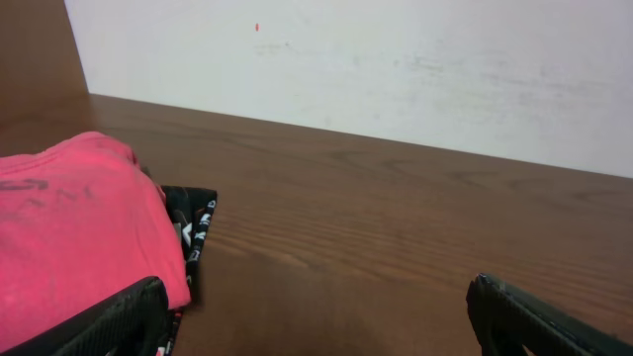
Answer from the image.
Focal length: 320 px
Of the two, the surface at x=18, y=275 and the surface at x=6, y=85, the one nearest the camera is the surface at x=18, y=275.
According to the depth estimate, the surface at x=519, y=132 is 56.3 centimetres from the camera.
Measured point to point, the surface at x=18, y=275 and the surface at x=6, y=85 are 50.9 centimetres apart.
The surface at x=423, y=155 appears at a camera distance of 57.0 centimetres.
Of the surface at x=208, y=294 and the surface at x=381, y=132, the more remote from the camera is the surface at x=381, y=132.
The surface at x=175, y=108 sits 63.6 centimetres from the camera.
